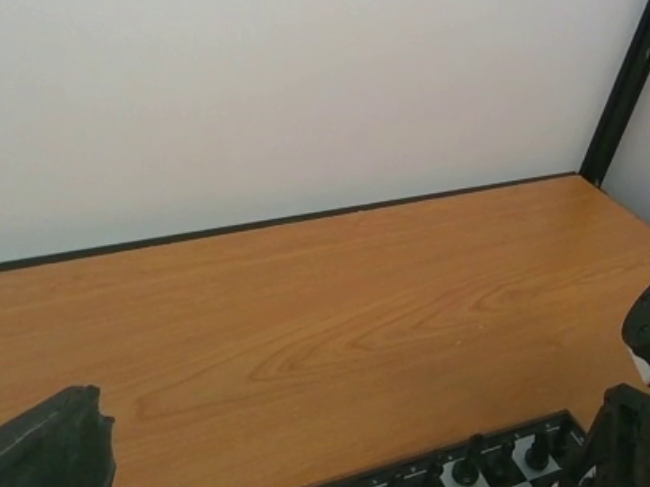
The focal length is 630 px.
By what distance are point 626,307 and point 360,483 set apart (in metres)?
0.393

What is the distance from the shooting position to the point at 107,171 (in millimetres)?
632

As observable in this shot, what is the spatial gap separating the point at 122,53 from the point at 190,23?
0.068m

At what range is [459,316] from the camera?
0.628 m

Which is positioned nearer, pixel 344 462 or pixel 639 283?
pixel 344 462

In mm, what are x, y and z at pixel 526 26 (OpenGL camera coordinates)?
(251, 271, -746)

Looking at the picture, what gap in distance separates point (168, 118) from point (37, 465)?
1.876ft

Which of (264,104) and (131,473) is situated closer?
(131,473)

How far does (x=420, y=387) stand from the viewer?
1.804 feet

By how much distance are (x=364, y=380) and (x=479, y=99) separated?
422mm

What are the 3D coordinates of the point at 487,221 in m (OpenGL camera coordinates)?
(0.208, 0.029, -0.784)

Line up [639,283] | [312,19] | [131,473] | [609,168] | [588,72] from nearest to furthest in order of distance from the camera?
1. [131,473]
2. [312,19]
3. [639,283]
4. [588,72]
5. [609,168]

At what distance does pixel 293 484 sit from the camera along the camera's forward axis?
463mm

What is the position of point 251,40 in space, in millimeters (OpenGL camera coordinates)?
(-72, 199, -607)

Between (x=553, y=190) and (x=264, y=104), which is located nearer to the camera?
(x=264, y=104)

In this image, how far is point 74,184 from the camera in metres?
0.624

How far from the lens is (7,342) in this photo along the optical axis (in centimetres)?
53.7

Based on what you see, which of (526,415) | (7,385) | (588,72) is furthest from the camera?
(588,72)

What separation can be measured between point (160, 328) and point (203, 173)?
187mm

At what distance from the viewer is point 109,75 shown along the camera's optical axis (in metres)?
0.572

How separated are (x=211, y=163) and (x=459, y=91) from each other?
12.63 inches

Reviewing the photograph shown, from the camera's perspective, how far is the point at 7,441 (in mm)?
80

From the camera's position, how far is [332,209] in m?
0.792
